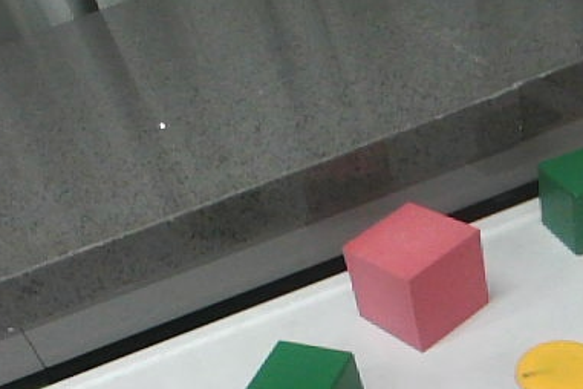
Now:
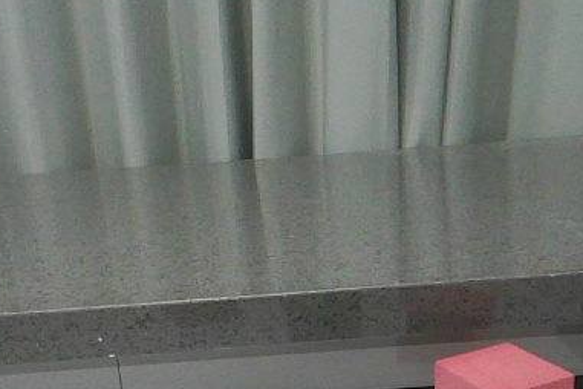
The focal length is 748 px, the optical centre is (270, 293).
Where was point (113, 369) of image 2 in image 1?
[19, 336]
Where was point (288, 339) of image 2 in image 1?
[188, 258]
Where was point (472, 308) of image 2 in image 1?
[365, 173]
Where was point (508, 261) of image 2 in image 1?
[392, 107]
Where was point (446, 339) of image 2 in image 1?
[347, 210]
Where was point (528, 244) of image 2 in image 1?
[408, 75]
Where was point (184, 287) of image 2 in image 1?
[62, 233]
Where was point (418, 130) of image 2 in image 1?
out of view
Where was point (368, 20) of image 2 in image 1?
out of view
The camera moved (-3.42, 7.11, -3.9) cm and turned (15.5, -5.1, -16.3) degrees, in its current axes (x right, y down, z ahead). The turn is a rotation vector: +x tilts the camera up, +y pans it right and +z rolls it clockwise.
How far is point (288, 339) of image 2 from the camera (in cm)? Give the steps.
Same point in image 1: (188, 258)
Lens distortion: small
Corrected for the turn = (188, 258) rotated by (-15.5, 5.1, 16.3) degrees = (238, 447)
Shift in y = 447 − 339 = 108 px
Pixels from centre = 447 − 293 = 154 px
Depth = (focal length × move down − pixels from centre × move ahead) / shift = (748 × 7.11 − 154 × (-3.9)) / 108 = (5318.28 − (-600.6)) / 108 = 5918.88 / 108 = 54.8 cm
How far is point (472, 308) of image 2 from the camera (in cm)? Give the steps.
Same point in image 1: (365, 173)
Lens distortion: small
Corrected for the turn = (365, 173) rotated by (-15.5, 5.1, 16.3) degrees = (434, 415)
Shift in y = 415 − 308 = 107 px
Pixels from centre = 415 − 293 = 122 px
Depth = (focal length × move down − pixels from centre × move ahead) / shift = (748 × 7.11 − 122 × (-3.9)) / 107 = (5318.28 − (-475.8)) / 107 = 5794.08 / 107 = 54.2 cm
